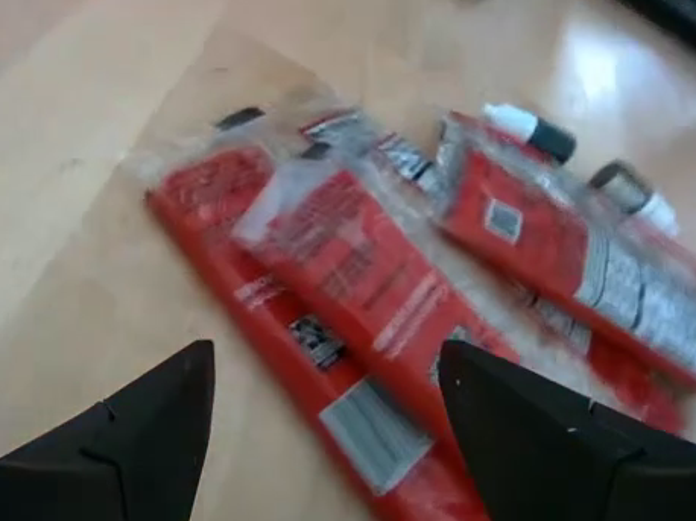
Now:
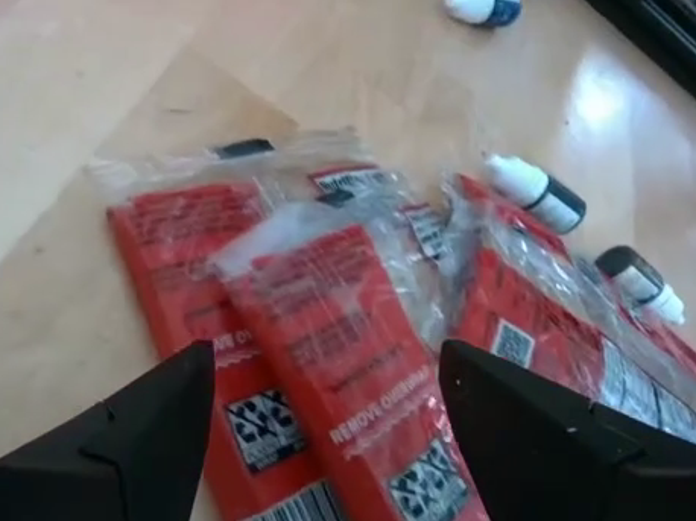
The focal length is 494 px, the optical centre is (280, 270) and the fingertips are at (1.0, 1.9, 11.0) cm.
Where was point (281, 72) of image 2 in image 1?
[299, 35]
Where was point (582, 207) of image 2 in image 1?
[573, 140]
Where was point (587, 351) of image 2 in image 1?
[573, 229]
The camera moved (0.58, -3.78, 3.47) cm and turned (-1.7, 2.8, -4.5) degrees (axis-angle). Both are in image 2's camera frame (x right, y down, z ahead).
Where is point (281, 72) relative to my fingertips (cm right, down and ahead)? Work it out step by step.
Match in image 1: (299, 35)
Lens distortion: small
Without the rotation = (299, 35) rotated by (1.7, -2.8, 4.5) degrees = (294, 18)
Disparity in y = 18 - 72 = -54 px
Pixels from centre = 18 - 270 = -252 px
Depth = (focal length * move down - pixels from centre * move ahead) / disparity = (494 * (-3.78) - (-252) * 3.47) / (-54) = (-1867.32 - (-874.44)) / (-54) = -992.88 / (-54) = 18.4 cm
Right of the camera = (x - centre x) * depth / focal length = (281 - 280) * 18.4 / 494 = 0.0 cm
Down from the camera = (y - centre y) * depth / focal length = (72 - 270) * 18.4 / 494 = -7.4 cm
From the fingertips = (right, down, depth) - fingertips = (0.0, -7.4, 18.4) - (1.0, 1.9, 11.0) = (-1.0, -9.3, 7.4) cm
Between the fingers? no
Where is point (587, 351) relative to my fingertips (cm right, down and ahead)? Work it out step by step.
Match in image 1: (573, 229)
Lens distortion: small
Without the rotation = (573, 229) rotated by (1.7, -2.8, 4.5) degrees = (545, 237)
Disparity in y = 237 - 351 = -114 px
Pixels from centre = 237 - 270 = -33 px
Depth = (focal length * move down - pixels from centre * move ahead) / disparity = (494 * (-3.78) - (-33) * 3.47) / (-114) = (-1867.32 - (-114.51)) / (-114) = -1752.81 / (-114) = 15.4 cm
Right of the camera = (x - centre x) * depth / focal length = (587 - 280) * 15.4 / 494 = 9.6 cm
Down from the camera = (y - centre y) * depth / focal length = (351 - 270) * 15.4 / 494 = 2.5 cm
From the fingertips = (right, down, depth) - fingertips = (9.6, 2.5, 15.4) - (1.0, 1.9, 11.0) = (8.6, 0.6, 4.4) cm
Between the fingers? no
